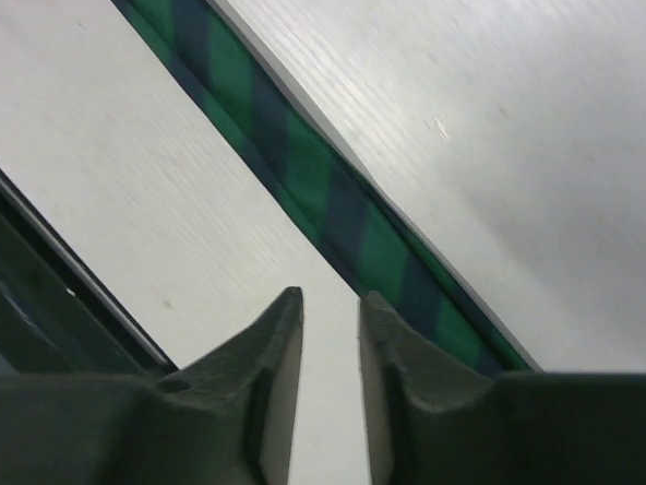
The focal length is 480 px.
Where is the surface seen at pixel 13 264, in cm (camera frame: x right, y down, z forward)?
(-24.0, 1.7, 37.3)

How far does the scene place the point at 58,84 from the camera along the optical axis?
29.2 cm

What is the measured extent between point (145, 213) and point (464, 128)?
20.1 centimetres

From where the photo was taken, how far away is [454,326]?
23.7 centimetres

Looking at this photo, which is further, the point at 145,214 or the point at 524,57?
the point at 145,214

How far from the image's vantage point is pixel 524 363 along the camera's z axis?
233 millimetres

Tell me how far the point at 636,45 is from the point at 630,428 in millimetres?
194

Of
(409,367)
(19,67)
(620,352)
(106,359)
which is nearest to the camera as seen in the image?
(409,367)

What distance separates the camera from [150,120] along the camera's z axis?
0.901ft

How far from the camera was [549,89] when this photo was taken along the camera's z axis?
0.625ft

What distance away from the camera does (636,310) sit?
8.17 inches

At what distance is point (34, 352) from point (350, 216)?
32.6 cm

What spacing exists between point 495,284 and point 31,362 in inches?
15.51

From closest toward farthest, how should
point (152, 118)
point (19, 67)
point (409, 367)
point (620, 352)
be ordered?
point (409, 367), point (620, 352), point (152, 118), point (19, 67)

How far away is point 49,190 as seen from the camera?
33.0 cm

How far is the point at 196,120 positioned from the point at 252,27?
6.0cm

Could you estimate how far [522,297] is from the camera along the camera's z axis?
8.92 inches

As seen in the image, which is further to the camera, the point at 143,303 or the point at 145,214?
the point at 143,303

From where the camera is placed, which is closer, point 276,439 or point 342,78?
point 276,439

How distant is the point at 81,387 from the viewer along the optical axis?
0.112 ft

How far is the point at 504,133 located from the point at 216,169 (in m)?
0.154

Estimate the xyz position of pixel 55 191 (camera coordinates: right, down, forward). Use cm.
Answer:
(-18.2, -3.5, 32.7)

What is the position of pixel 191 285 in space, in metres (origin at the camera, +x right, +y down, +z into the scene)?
(-0.085, 0.028, 0.310)
